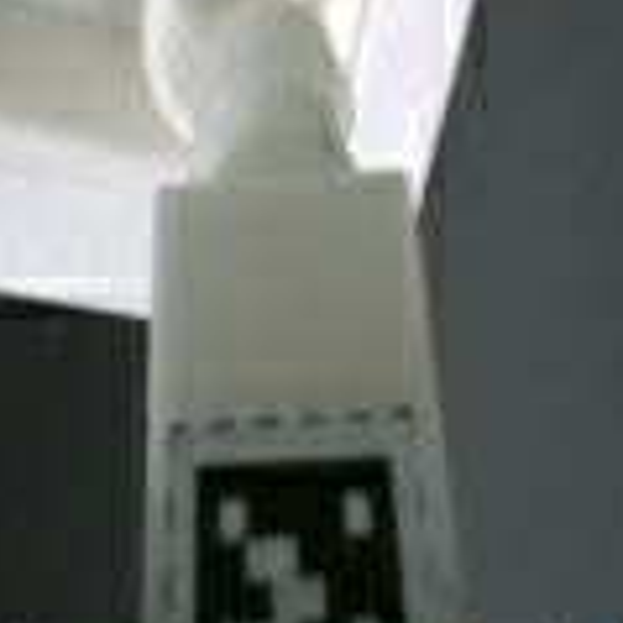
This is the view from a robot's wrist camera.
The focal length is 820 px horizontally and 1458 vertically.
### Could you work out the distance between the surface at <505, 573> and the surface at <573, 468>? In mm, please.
35 mm.

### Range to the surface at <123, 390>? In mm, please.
240 mm.

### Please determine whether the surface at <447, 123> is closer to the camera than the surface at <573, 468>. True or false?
True.

